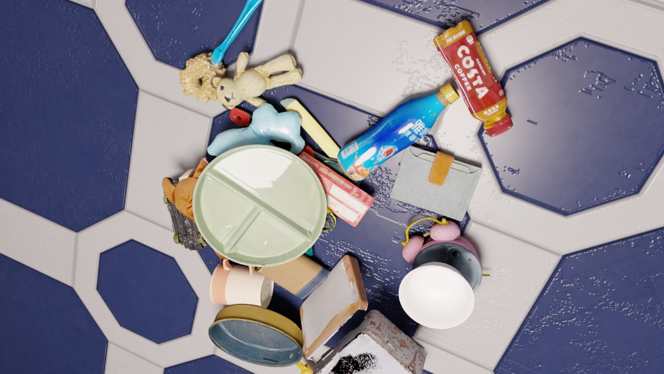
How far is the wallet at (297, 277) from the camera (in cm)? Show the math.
Edge pixels: (258, 268), (305, 298)
True size ~ 10.7 cm
Size in pixels = sqrt((305 - 258)**2 + (298 - 268)**2) = 56 px
Focal length ~ 480 px
Depth = focal length * true size / size in pixels = 480 * 10.7 / 56 = 91.7 cm
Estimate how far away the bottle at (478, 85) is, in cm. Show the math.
Edge pixels: (449, 28), (502, 133)
True size ~ 17.7 cm
Size in pixels = sqrt((502 - 449)**2 + (133 - 28)**2) = 118 px
Depth = focal length * true size / size in pixels = 480 * 17.7 / 118 = 72.0 cm
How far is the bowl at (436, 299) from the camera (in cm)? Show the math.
Edge pixels: (398, 295), (474, 295)
True size ~ 12.6 cm
Size in pixels = 474 - 398 = 76 px
Depth = focal length * true size / size in pixels = 480 * 12.6 / 76 = 79.6 cm
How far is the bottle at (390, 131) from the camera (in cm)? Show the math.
Edge pixels: (343, 169), (454, 90)
True size ~ 22.2 cm
Size in pixels = sqrt((454 - 343)**2 + (169 - 90)**2) = 136 px
Depth = focal length * true size / size in pixels = 480 * 22.2 / 136 = 78.4 cm
